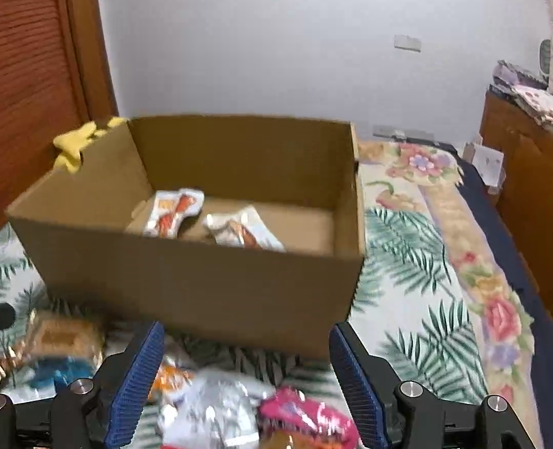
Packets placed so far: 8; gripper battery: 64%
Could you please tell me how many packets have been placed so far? So far, 8 packets have been placed.
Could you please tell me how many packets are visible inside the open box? There are two packets visible inside the box.
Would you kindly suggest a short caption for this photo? Open cardboard box among snack packets
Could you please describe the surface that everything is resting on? The things are resting on a white fabric with green leaves and a floral border.
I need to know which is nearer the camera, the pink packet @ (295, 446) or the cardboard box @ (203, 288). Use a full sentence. Measured from the camera, the closer of the pink packet @ (295, 446) and the cardboard box @ (203, 288) is the pink packet.
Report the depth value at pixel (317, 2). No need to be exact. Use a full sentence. The depth of pixel (317, 2) is 1.48 m.
